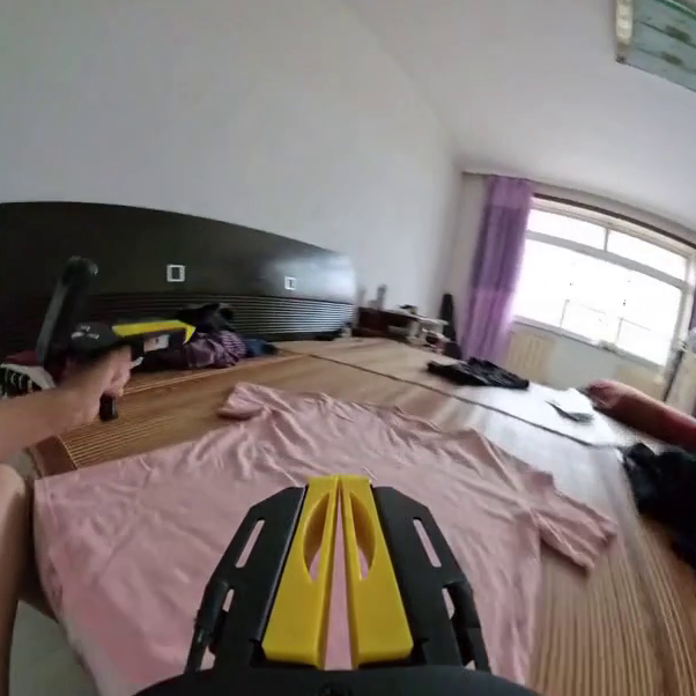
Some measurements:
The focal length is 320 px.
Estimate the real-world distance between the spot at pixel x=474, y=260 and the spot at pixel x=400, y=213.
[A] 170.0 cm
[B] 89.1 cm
A
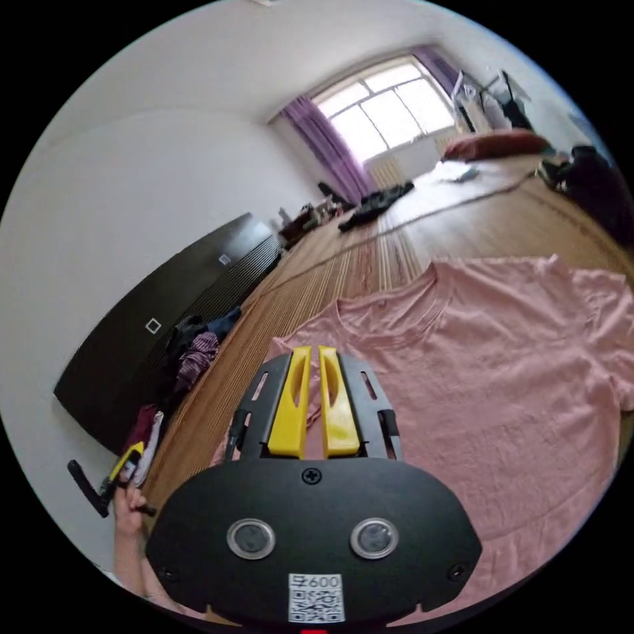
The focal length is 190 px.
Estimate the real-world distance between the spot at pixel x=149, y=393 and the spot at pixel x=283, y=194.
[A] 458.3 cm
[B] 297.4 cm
B
